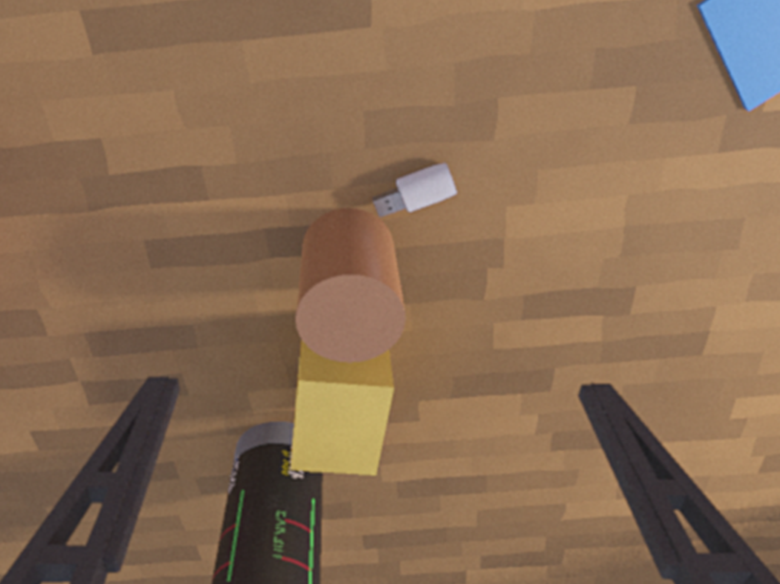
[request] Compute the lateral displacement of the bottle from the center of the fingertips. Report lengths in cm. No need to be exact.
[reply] Left by 4 cm
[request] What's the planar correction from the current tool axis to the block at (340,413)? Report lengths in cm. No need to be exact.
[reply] Left by 1 cm, down by 9 cm
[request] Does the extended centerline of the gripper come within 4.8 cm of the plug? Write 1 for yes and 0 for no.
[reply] 1
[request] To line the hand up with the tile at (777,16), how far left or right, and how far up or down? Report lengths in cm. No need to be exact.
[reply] Right by 15 cm, up by 6 cm
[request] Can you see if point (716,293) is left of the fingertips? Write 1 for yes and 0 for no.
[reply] 0
